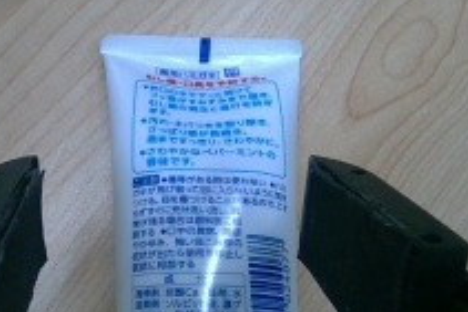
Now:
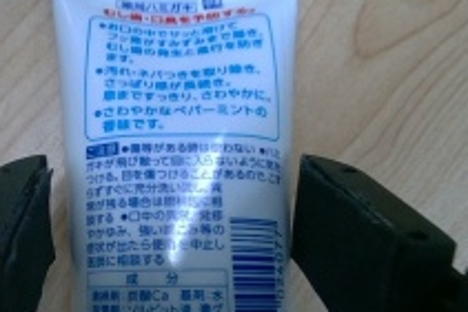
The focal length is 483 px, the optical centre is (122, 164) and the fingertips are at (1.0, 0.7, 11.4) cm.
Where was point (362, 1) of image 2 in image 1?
[352, 74]
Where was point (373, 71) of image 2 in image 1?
[363, 129]
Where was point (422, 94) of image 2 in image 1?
[404, 148]
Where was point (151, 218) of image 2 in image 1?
[185, 232]
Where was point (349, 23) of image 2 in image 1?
[342, 91]
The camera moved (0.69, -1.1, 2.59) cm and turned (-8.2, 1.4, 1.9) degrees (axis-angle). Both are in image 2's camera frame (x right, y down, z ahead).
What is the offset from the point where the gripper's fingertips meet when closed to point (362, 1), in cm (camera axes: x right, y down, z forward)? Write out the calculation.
Match in image 1: (352, 74)
Lens distortion: small
Corrected for the turn = (352, 74) rotated by (8.2, -1.4, -1.9) degrees = (342, -6)
Disparity in x = 342 - 362 = -20 px
Pixels from centre = 342 - 122 = 220 px
Depth = (focal length · move right - pixels from centre · move ahead) / disparity = (483 · 0.69 - 220 · 2.59) / (-20) = (333.27 - 569.8) / (-20) = -236.53 / (-20) = 11.8 cm
Right of the camera = (x - centre x) · depth / focal length = (362 - 122) · 11.8 / 483 = 5.9 cm
Down from the camera = (y - centre y) · depth / focal length = (1 - 164) · 11.8 / 483 = -4.0 cm
Offset = (right, down, depth) - fingertips = (5.9, -4.0, 11.8) - (1.0, 0.7, 11.4) = (4.9, -4.7, 0.4) cm
Between the fingers? no
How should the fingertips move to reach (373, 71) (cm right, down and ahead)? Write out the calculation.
Match in image 1: (363, 129)
Lens distortion: small
Corrected for the turn = (363, 129) rotated by (8.2, -1.4, -1.9) degrees = (351, 51)
Disparity in x = 351 - 373 = -22 px
Pixels from centre = 351 - 122 = 229 px
Depth = (focal length · move right - pixels from centre · move ahead) / disparity = (483 · 0.69 - 229 · 2.59) / (-22) = (333.27 - 593.11) / (-22) = -259.84 / (-22) = 11.8 cm
Right of the camera = (x - centre x) · depth / focal length = (373 - 122) · 11.8 / 483 = 6.1 cm
Down from the camera = (y - centre y) · depth / focal length = (71 - 164) · 11.8 / 483 = -2.3 cm
Offset = (right, down, depth) - fingertips = (6.1, -2.3, 11.8) - (1.0, 0.7, 11.4) = (5.1, -3.0, 0.4) cm
Between the fingers? no
